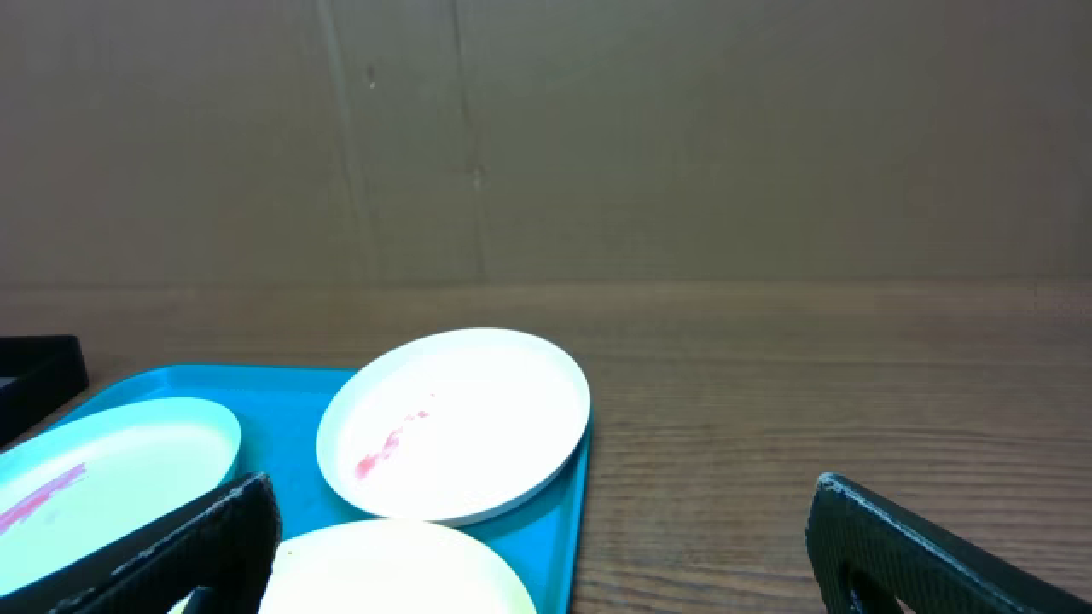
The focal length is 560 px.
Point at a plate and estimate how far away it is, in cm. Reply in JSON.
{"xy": [453, 425], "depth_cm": 39.4}
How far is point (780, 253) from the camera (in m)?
0.588
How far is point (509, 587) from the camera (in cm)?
25.7
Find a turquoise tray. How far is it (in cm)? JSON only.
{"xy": [278, 398], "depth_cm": 46.1}
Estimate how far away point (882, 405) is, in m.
0.392
